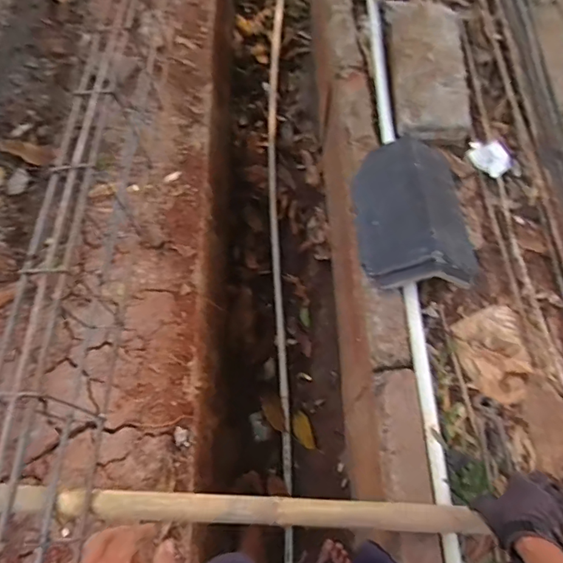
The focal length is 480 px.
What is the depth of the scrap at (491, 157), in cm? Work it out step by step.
Edges: (465, 158), (512, 158)
True span ~ 11.8 cm
Span in the image = 512 - 465 = 47 px
Distance from the camera = focal length * true span / span in the image = 480 * 11.8 / 47 = 120.5 cm
